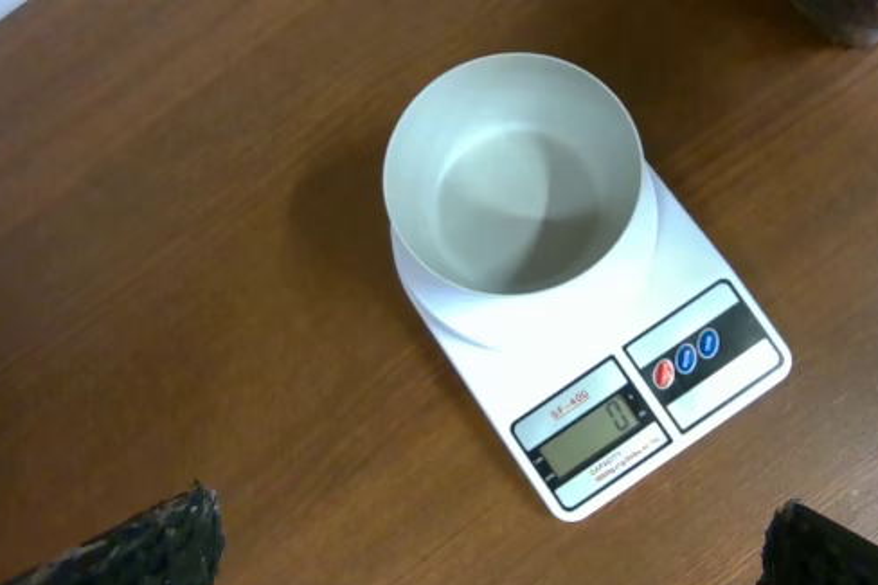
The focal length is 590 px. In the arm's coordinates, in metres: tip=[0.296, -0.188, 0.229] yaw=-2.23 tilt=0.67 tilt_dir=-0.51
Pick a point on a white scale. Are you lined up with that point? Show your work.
White scale: pixel (600, 402)
Spot straight below the gripper: (548, 474)
Gap right in the image ≈ 0.028 m
Gap up in the image ≈ 0.038 m
Image right, in the arm's axes = (cos(yaw), sin(yaw)) = (cos(-2.23), sin(-2.23)) = (-0.612, -0.790)
Image up, in the arm's axes = (-sin(yaw), cos(yaw)) = (0.790, -0.612)
Move = gap right · image right + gap up · image up = 0.028 · (-0.612, -0.790) + 0.038 · (0.790, -0.612) = (0.013, -0.045) m
Target = tip + move = (0.296, -0.188) + (0.013, -0.045) = (0.309, -0.233) m
Distance to move = √(0.013² + (-0.045)²) = 0.047 m
Lined up (within 0.02 m)? 0.047 ≥ 0.02, so no
